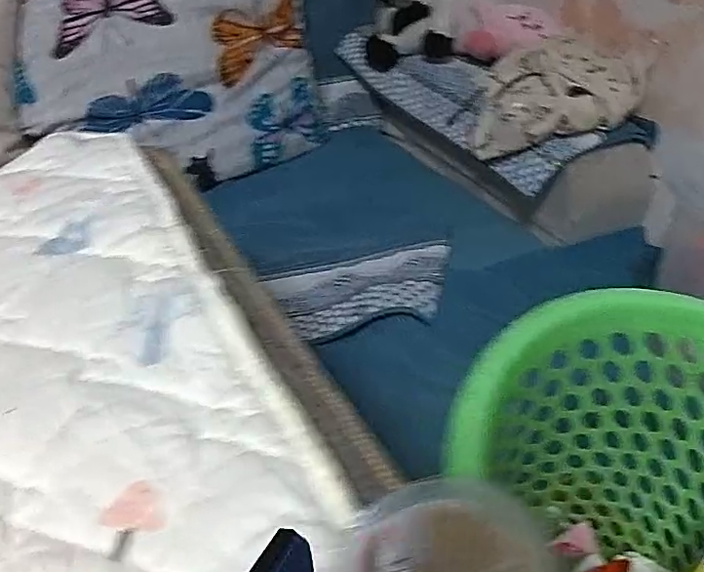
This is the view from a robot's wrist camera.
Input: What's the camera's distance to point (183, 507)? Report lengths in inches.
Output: 8.2 inches
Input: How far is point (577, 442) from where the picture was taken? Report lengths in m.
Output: 0.351 metres
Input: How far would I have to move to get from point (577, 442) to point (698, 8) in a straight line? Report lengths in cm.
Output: 79.8 centimetres
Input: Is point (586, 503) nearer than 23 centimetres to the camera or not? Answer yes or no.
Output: no
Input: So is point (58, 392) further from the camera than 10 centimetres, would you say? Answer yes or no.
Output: yes
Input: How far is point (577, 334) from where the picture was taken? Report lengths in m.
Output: 0.294 metres
